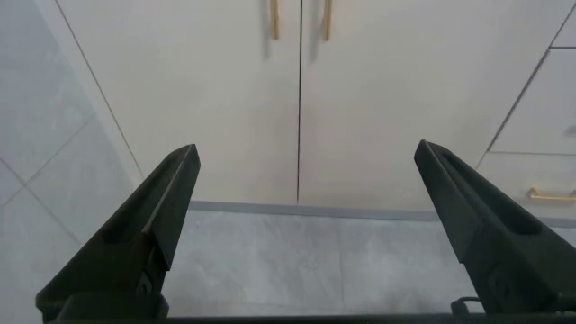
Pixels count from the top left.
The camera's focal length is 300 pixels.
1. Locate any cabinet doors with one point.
(293, 90)
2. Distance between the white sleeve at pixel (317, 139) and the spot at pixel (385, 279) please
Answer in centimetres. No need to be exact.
white sleeve not visible
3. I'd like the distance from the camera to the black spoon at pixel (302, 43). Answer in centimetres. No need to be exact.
not in frame
